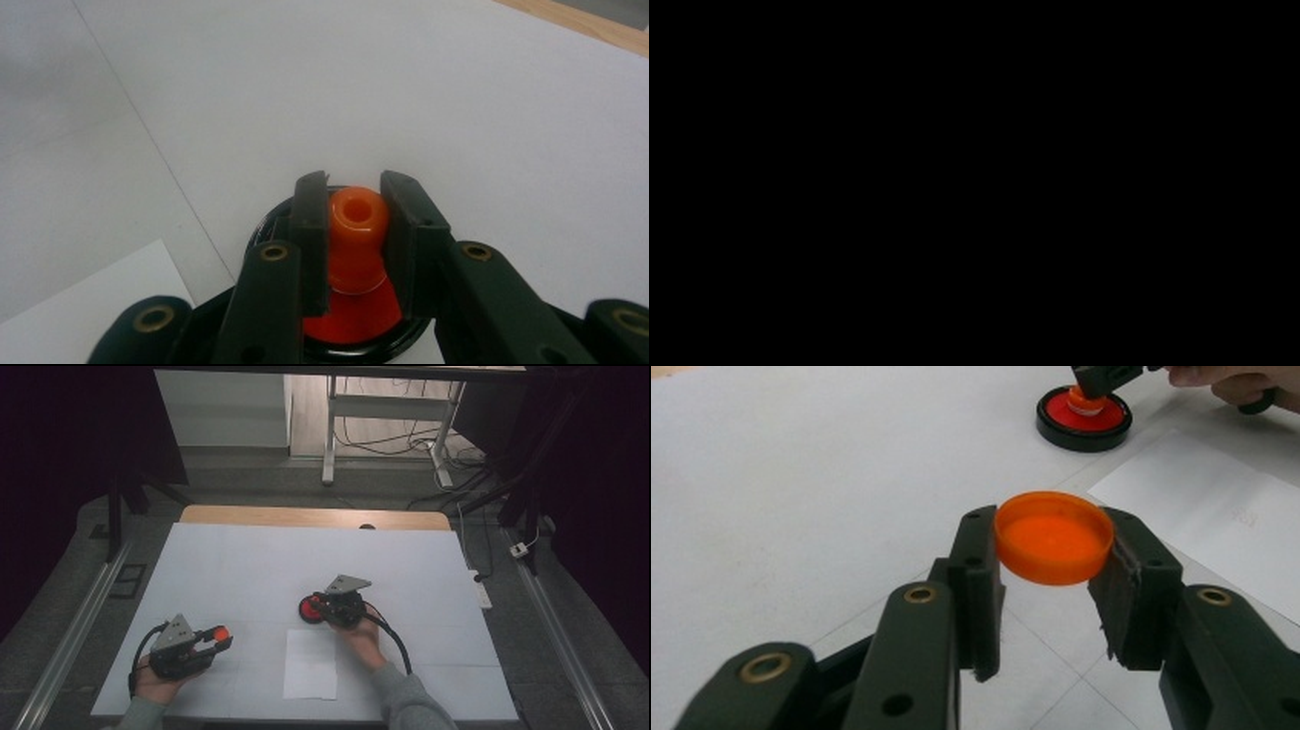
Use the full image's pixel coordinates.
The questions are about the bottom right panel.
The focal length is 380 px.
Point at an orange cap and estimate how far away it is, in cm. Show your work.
Pixel: (1054, 537)
Opposite edges: (997, 538), (1114, 538)
Apparent span = 1114 - 997 = 117 px
Real span ≈ 3.2 cm
Distance from the camera = focal length * real span / apparent span = 380 * 3.2 / 117 = 10.4 cm
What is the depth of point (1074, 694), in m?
0.160
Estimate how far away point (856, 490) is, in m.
0.229
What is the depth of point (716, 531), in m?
0.204
